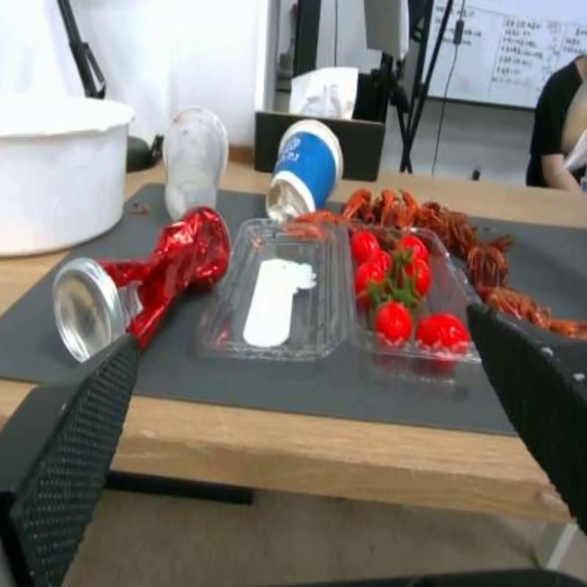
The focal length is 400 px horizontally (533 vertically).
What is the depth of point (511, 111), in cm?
255.7
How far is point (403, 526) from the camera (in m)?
1.12
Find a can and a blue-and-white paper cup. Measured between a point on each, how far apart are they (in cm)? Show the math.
Can: pixel (94, 311), depth ~ 24.5 cm
Blue-and-white paper cup: pixel (309, 165), depth ~ 48.1 cm
Gap across the image ~ 20.3 cm
Depth gap = 48.1 - 24.5 = 23.6 cm
Distance = sqrt(gap across the image**2 + depth gap**2) = sqrt(20.3**2 + 23.6**2) = 31.1 cm
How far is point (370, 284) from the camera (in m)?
0.33
